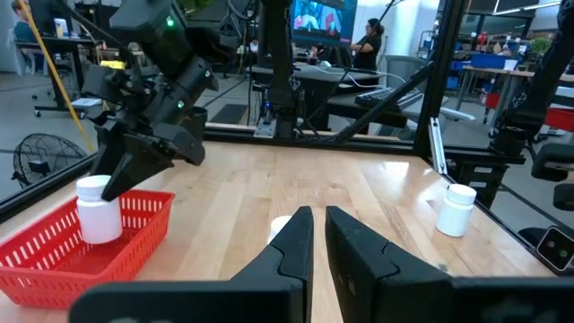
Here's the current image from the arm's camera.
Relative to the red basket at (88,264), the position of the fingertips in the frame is higher.
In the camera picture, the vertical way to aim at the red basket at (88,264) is down.
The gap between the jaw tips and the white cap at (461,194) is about 37 centimeters.
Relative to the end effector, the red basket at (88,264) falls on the left.
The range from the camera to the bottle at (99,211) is 31 centimeters.
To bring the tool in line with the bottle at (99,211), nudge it left.
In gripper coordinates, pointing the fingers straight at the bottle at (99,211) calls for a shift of 21 centimeters left and 10 centimeters down.
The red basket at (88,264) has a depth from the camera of 32 centimeters.
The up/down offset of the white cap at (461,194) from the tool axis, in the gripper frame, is 12 centimeters down.
